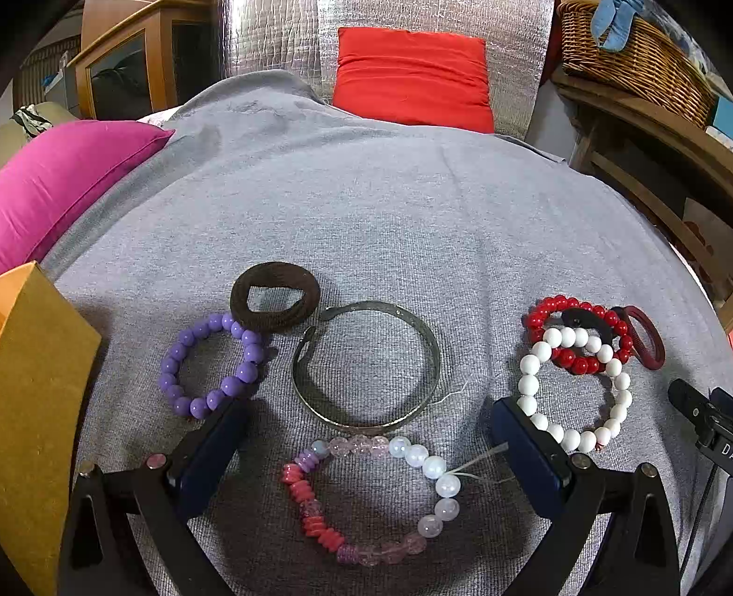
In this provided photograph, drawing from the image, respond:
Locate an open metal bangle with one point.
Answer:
(366, 364)

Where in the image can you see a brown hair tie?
[273, 296]

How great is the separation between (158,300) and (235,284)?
0.062m

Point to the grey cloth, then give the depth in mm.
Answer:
(366, 207), 202 mm

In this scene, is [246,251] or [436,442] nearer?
[436,442]

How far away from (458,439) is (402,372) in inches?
1.41

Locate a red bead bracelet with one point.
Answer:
[579, 335]

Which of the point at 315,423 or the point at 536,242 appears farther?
the point at 536,242

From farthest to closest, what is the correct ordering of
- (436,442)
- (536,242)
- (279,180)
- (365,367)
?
(279,180), (536,242), (365,367), (436,442)

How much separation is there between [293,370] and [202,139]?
0.382m

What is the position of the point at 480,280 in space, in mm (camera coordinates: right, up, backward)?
(64, 10, -151)

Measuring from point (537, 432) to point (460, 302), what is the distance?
0.079 meters

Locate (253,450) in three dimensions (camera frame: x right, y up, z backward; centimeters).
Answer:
(-4.3, -5.6, -9.1)

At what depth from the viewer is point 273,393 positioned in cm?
10.8

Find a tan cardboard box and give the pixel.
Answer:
(34,403)

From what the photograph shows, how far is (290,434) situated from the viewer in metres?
0.096

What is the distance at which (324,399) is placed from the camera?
0.348 ft

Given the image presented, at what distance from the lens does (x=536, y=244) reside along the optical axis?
0.606ft

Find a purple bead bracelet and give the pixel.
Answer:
(212, 366)

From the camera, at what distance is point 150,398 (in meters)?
0.100

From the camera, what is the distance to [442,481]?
79mm

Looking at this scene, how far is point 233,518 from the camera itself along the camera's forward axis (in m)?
0.070

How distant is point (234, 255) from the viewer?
16.5 centimetres
